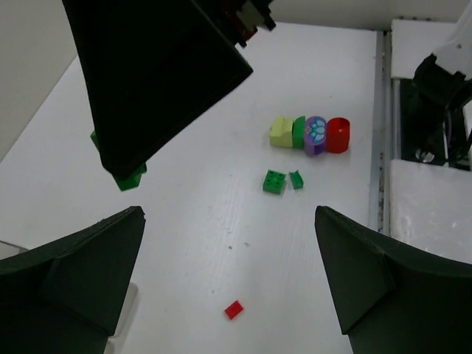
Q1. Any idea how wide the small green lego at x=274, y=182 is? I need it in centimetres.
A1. 3.2 centimetres

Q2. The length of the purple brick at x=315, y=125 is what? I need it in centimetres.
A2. 6.7 centimetres

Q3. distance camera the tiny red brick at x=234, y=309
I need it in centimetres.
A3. 41.2 centimetres

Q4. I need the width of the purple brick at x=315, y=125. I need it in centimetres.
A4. 3.6 centimetres

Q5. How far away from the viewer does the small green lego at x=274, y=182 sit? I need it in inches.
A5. 19.1 inches

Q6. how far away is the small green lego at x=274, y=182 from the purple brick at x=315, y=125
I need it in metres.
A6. 0.127 metres

